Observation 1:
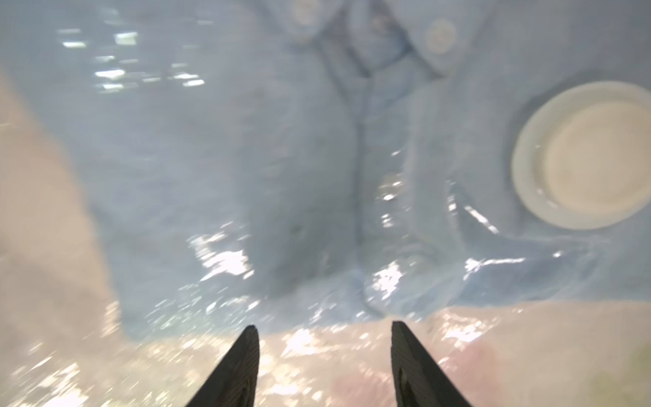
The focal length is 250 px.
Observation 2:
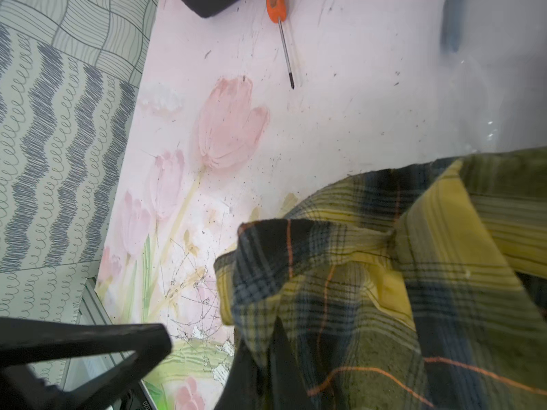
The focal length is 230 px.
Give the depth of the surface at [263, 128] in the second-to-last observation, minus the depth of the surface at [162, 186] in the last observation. -22.2 cm
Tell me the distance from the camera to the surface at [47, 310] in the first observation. 14.0 cm
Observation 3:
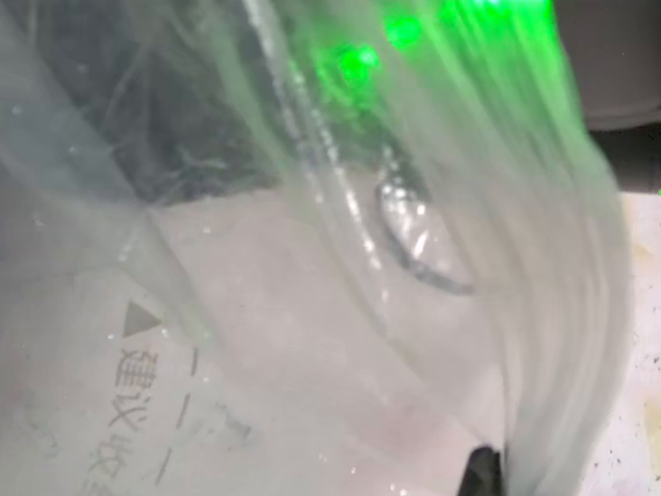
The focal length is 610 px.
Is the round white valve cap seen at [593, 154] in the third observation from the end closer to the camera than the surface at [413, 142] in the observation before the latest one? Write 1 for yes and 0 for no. 1
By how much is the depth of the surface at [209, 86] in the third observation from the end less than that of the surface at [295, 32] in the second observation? 11.6 cm
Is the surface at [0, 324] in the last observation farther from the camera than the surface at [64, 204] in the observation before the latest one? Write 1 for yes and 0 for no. 0
